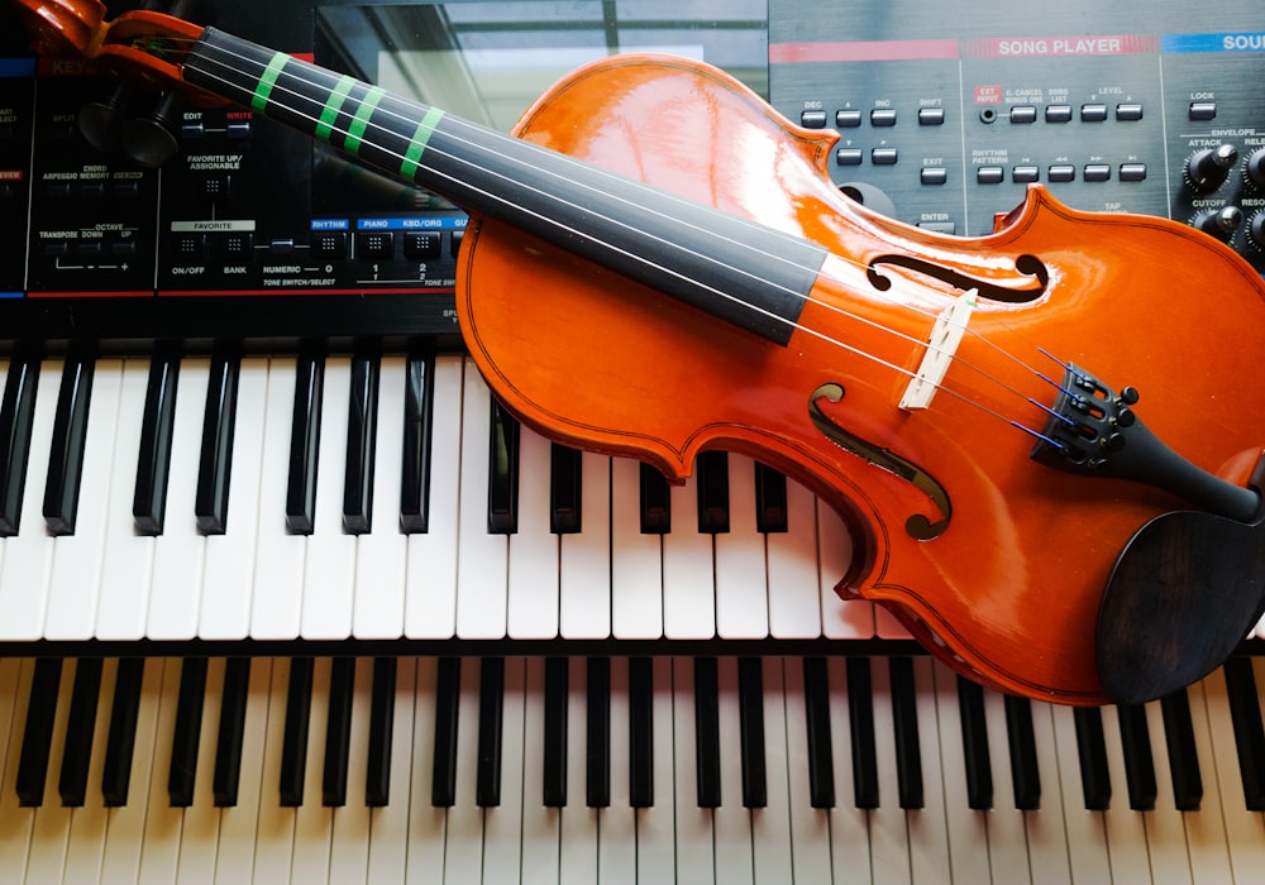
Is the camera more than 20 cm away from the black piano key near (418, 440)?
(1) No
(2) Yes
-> 2
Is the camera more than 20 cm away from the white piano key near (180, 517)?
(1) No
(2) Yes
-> 2
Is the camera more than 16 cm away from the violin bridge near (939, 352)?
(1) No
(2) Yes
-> 2
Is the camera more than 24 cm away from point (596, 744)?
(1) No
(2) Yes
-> 2
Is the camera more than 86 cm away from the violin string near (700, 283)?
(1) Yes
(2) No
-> 2
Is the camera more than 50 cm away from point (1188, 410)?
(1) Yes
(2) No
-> 2
